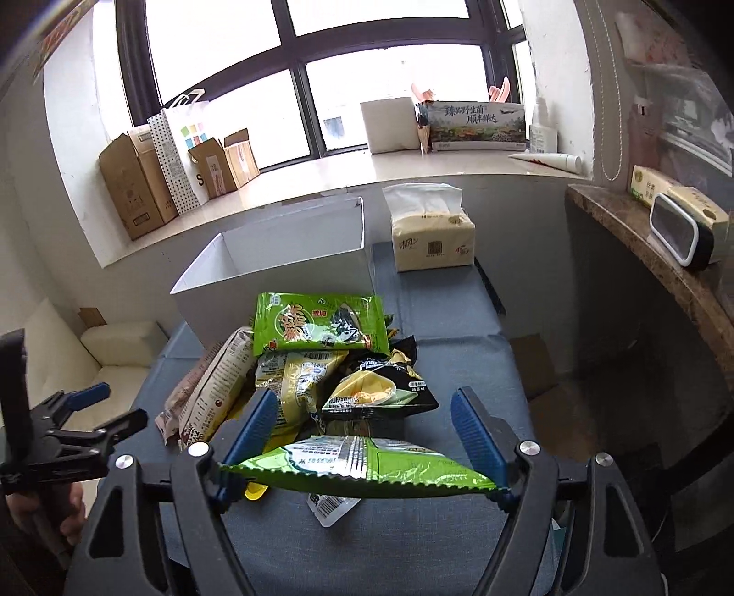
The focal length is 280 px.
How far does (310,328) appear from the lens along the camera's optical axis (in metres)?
0.294

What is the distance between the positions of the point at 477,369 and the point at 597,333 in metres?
0.745

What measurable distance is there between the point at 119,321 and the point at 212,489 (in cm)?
123.0

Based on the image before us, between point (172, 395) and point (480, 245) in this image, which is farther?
point (480, 245)

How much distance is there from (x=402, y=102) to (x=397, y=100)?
0.046 feet

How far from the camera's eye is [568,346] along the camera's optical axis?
0.730 meters

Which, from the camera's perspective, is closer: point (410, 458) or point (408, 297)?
point (410, 458)

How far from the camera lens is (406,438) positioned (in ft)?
0.835

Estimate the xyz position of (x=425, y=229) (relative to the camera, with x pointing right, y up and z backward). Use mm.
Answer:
(98, 137, -417)

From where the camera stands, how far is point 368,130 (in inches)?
28.57

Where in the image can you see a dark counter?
(665, 262)

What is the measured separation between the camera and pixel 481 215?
512 mm

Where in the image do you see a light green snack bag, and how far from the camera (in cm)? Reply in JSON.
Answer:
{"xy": [367, 468], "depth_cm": 7.2}

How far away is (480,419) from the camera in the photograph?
0.088 metres

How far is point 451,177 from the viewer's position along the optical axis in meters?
0.473

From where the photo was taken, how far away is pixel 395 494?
0.064 metres

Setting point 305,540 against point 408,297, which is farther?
point 408,297

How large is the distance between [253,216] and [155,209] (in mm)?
518

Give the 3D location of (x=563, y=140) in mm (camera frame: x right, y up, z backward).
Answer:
(504, 443, -464)

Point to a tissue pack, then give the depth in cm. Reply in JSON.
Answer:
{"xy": [431, 239], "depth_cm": 42.3}
